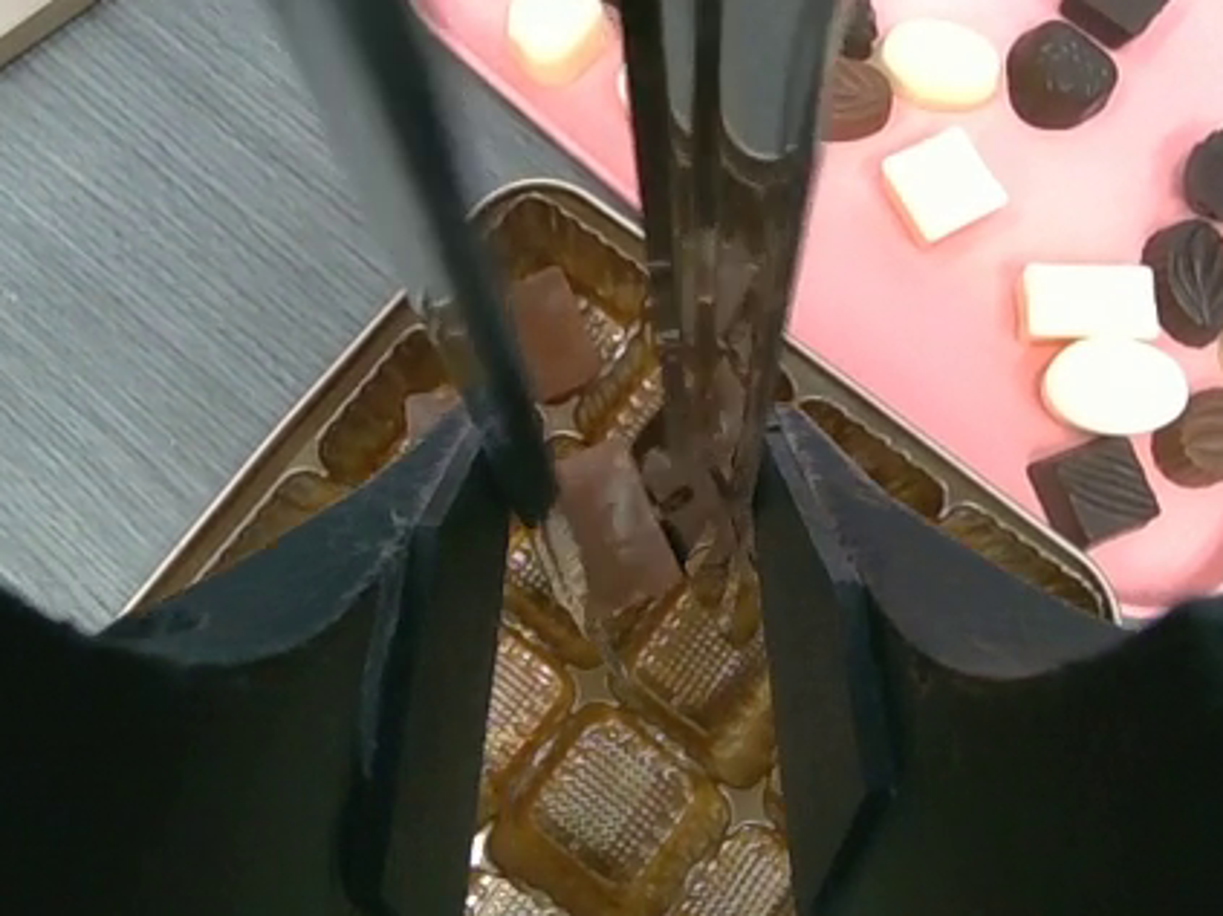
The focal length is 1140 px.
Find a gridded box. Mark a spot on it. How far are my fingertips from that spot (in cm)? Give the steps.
Where the fingertips would meet: pixel (630, 430), depth ≈ 14.9 cm
Gridded box: pixel (611, 822), depth ≈ 27.8 cm
Ahead = object depth - fingertip depth = 27.8 - 14.9 = 12.9 cm
Right of the fingertips ≈ -0.7 cm
Down from the fingertips ≈ 11.3 cm
Distance = sqrt(ahead^2 + right^2 + down^2) = sqrt(12.9^2 + (-0.7)^2 + 11.3^2) = 17.2 cm
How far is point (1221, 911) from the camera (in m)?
0.039
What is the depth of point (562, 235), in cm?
29.1
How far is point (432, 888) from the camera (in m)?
0.102
